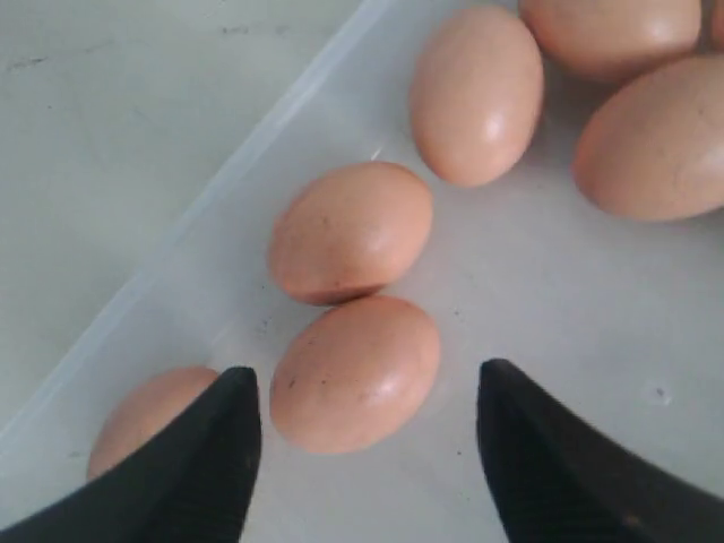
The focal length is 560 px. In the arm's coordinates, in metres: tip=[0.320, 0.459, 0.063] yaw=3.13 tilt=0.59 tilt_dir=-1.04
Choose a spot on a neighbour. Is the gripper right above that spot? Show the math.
Neighbour: at (352, 232)
Going straight down, the gripper lands at: (398, 392)
Offset right in the picture ≈ -0.016 m
Offset up in the picture ≈ 0.045 m
Picture right, in the arm's axes = (cos(yaw), sin(yaw)) = (cos(3.13), sin(3.13)) = (-1.000, 0.012)
Picture up, in the arm's axes = (-sin(yaw), cos(yaw)) = (-0.012, -1.000)
Move = offset right × picture right + offset up × picture up = -0.016 × (-1.000, 0.012) + 0.045 × (-0.012, -1.000) = (0.015, -0.045) m
Goal = tip + move = (0.320, 0.459) + (0.015, -0.045) = (0.335, 0.414) m
Distance to move = √(0.015² + (-0.045)²) = 0.047 m
Lined up (within 0.02 m)? 0.047 ≥ 0.02, so no
